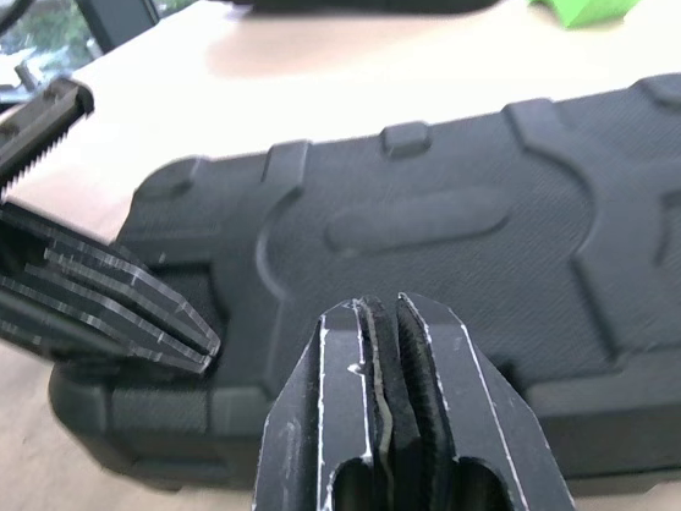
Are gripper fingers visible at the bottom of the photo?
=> Yes, they are visible.
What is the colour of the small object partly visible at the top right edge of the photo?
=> The object at the top right edge is bright green.
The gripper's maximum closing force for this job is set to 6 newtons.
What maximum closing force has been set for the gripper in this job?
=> The maximum closing force is set to 6 newtons.
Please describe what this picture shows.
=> The picture shows a closed black plastic case with a textured, ridged surface lying on a light-coloured surface, with dark gripper fingers in the foreground and another dark mechanical part at the left.
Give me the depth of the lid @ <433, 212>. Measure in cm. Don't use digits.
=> Fifteen centimetres.
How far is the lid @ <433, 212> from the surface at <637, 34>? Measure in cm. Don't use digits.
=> Twenty-seven centimetres.
